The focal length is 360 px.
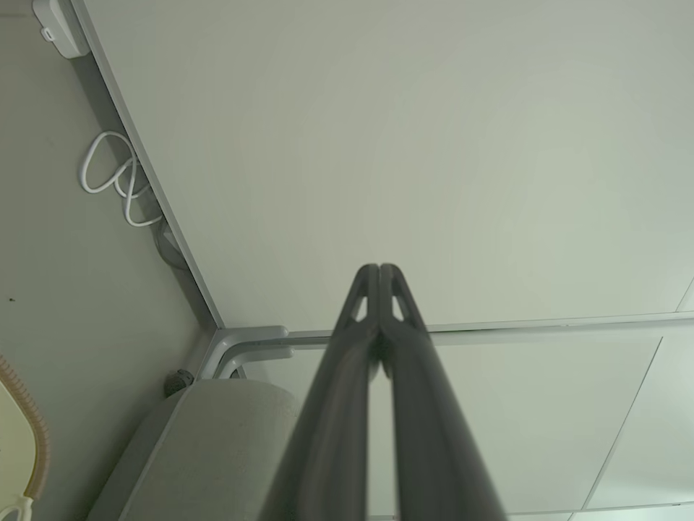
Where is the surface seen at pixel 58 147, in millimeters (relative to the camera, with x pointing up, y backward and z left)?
(187, -620, 476)

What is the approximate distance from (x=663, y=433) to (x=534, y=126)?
1181 mm

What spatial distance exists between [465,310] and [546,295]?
19.9 centimetres

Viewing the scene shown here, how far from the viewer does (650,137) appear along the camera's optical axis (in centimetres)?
58.2

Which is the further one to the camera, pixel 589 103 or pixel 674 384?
pixel 674 384

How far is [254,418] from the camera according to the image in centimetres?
66.2

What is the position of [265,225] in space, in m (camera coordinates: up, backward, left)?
(0.076, -0.779, 0.170)

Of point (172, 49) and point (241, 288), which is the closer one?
point (172, 49)

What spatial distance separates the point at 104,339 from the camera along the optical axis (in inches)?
27.54

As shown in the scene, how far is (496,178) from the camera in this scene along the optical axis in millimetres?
664

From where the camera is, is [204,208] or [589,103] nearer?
[589,103]

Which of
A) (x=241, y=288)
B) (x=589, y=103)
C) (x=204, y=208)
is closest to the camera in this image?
(x=589, y=103)

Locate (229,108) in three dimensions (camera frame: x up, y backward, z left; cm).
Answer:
(27.0, -64.5, 20.7)

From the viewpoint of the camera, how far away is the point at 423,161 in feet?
2.170

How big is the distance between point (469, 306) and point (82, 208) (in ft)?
2.700

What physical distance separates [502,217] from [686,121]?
371mm

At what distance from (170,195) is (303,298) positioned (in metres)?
0.365

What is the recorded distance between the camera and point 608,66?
53.0 cm

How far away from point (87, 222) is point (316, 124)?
444mm

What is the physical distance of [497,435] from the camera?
1.153m

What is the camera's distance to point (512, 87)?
56.8 centimetres

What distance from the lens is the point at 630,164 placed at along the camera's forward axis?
615 mm

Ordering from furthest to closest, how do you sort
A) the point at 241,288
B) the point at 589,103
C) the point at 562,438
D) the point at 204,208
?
the point at 562,438, the point at 241,288, the point at 204,208, the point at 589,103
